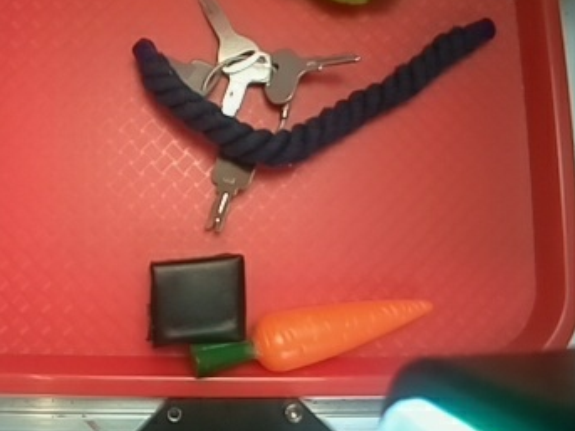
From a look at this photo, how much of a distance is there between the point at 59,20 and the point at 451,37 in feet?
0.730

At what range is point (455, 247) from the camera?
32.3 centimetres

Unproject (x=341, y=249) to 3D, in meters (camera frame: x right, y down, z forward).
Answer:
(0.030, 0.018, 0.311)

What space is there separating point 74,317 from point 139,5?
0.179 meters

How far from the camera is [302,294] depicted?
0.995 feet

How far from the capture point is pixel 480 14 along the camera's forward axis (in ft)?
1.136

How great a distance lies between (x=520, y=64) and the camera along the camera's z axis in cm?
34.7

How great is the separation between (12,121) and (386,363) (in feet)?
0.797

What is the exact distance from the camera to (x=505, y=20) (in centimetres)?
34.9

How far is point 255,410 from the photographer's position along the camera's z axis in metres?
0.272

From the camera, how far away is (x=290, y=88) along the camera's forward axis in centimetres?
31.3

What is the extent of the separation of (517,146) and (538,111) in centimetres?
2.3

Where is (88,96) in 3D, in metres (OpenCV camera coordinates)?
(-0.110, -0.067, 0.298)

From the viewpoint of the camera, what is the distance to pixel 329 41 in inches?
12.85

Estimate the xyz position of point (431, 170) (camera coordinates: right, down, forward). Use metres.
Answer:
(0.080, -0.025, 0.327)

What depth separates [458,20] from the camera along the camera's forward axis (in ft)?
1.125

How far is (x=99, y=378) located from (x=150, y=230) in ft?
0.270

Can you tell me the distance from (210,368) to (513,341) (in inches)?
6.74
